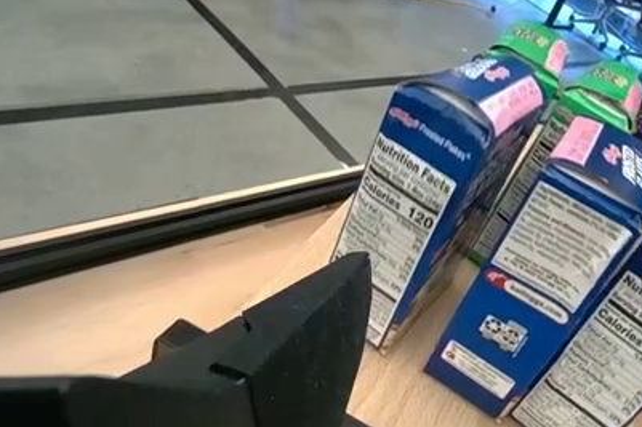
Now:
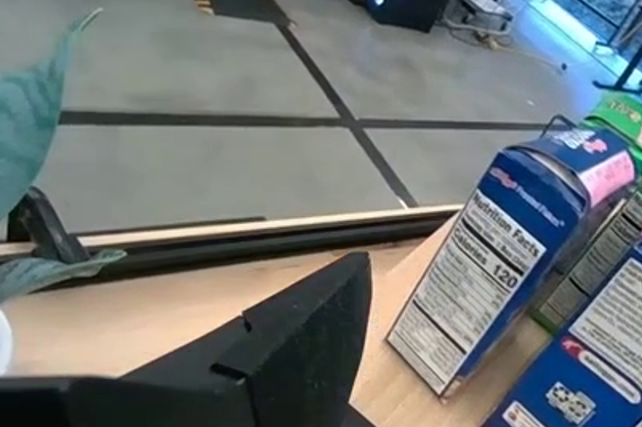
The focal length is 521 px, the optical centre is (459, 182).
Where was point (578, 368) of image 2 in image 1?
[506, 298]
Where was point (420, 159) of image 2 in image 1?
[358, 119]
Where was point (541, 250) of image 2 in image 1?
[452, 185]
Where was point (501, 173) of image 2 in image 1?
[401, 112]
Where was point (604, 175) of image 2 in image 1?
[508, 102]
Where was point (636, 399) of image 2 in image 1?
[564, 318]
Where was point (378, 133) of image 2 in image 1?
[311, 98]
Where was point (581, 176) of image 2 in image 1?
[482, 105]
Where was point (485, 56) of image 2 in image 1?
[412, 7]
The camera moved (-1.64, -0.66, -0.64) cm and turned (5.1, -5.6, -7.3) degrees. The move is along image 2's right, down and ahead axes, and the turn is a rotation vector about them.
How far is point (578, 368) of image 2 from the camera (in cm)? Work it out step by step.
Match in image 1: (506, 298)
Lens distortion: small
With the camera's turn undone = (506, 298) rotated by (-5.1, 5.6, 7.3) degrees = (541, 358)
Shift in x = 541 - 578 = -37 px
Pixels from centre = 541 - 459 = 82 px
Depth = (focal length × move right - pixels from centre × move ahead) / shift = (521 × (-1.64) - 82 × (-0.64)) / (-37) = (-854.44 - (-52.48)) / (-37) = -801.96 / (-37) = 21.7 cm
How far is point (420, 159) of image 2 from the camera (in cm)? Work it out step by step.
Match in image 1: (358, 119)
Lens distortion: small
With the camera's turn undone = (358, 119) rotated by (-5.1, 5.6, 7.3) degrees = (416, 157)
Shift in x = 416 - 420 = -4 px, too small to triangulate
Depth by eye ≈ 187.9 cm
